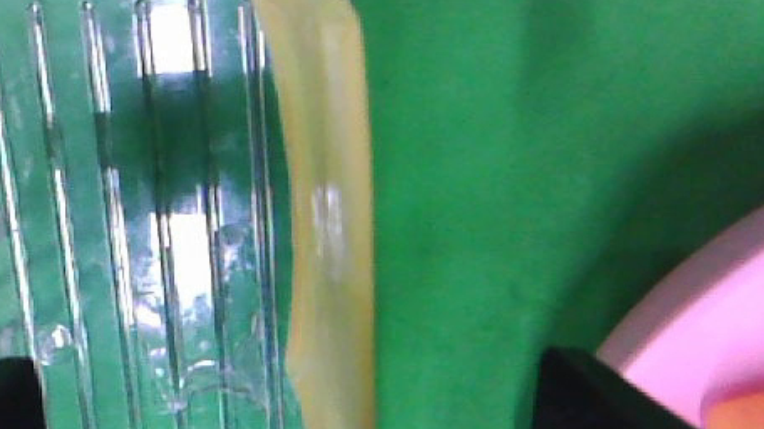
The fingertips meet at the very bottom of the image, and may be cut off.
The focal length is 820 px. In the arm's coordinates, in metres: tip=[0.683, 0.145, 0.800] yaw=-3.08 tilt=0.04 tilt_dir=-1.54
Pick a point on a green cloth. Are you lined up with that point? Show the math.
Green cloth: at (592, 5)
Where the gripper would land: (280, 244)
Offset right in the image ~ 0.061 m
Offset up in the image ~ 0.052 m
Image right, in the arm's axes = (cos(yaw), sin(yaw)) = (cos(-3.08), sin(-3.08)) = (-0.998, -0.062)
Image up, in the arm's axes = (-sin(yaw), cos(yaw)) = (0.062, -0.998)
Move = offset right * image right + offset up * image up = 0.061 * (-0.998, -0.062) + 0.052 * (0.062, -0.998) = (-0.058, -0.056) m
Target = tip + move = (0.683, 0.145) + (-0.058, -0.056) = (0.625, 0.089) m
Length of the move = sqrt((-0.058)**2 + (-0.056)**2) = 0.081 m
Lined up (within 0.02 m)? 0.081 >= 0.02, so no
